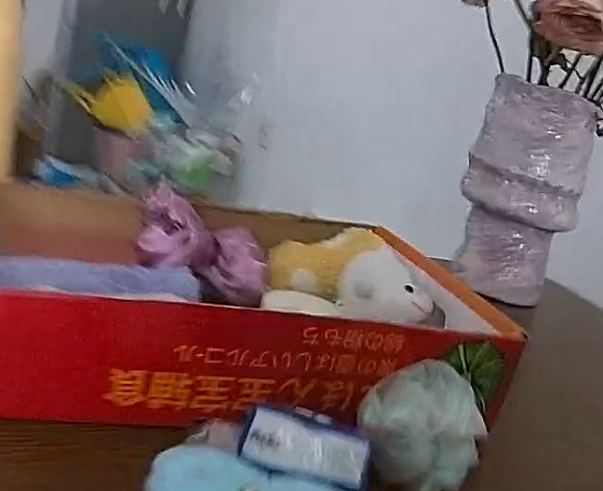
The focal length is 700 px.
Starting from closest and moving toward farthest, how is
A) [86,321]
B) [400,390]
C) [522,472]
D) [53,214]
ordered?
[86,321] < [400,390] < [522,472] < [53,214]

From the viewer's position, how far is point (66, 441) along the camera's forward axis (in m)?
0.303

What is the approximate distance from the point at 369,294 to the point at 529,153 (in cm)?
32.4

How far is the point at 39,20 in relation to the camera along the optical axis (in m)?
4.085

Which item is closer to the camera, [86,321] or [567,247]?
[86,321]

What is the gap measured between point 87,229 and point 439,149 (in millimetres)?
879

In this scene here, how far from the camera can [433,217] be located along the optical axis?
1.258 m

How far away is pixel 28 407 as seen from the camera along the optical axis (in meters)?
0.308

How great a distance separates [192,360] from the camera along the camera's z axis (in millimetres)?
326

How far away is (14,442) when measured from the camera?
0.293 meters

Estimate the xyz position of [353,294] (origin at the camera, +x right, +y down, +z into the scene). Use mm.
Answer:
(35, 33, 465)

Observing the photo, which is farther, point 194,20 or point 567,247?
point 194,20

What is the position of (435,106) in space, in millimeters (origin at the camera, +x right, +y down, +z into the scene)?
(253, -265, 1282)

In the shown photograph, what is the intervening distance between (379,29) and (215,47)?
1237mm

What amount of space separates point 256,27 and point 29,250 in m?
1.865

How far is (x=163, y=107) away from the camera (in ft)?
8.158

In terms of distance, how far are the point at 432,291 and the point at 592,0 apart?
280 millimetres

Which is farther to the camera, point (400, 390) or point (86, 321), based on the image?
point (400, 390)

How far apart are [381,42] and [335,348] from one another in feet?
4.109

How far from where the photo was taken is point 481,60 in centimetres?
116.4

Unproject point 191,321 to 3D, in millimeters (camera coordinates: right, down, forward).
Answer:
(-51, 35, 319)

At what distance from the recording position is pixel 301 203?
5.819ft

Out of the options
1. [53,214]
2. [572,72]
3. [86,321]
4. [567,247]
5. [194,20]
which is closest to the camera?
[86,321]
